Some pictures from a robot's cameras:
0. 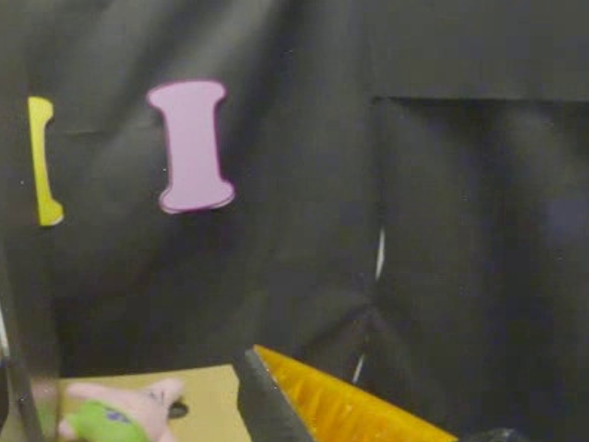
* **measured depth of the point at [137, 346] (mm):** 1177
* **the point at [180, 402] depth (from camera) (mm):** 898
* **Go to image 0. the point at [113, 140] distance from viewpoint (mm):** 1003
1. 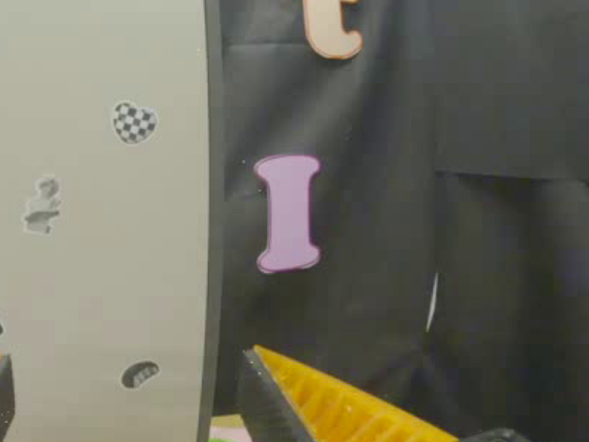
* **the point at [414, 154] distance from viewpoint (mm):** 1370
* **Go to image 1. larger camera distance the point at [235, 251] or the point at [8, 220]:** point at [235, 251]
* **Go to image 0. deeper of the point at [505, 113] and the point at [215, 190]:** point at [215, 190]
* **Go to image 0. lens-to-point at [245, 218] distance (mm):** 1187
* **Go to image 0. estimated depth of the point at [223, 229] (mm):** 1172
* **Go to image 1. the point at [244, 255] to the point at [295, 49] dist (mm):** 618
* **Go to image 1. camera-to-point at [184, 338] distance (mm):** 549
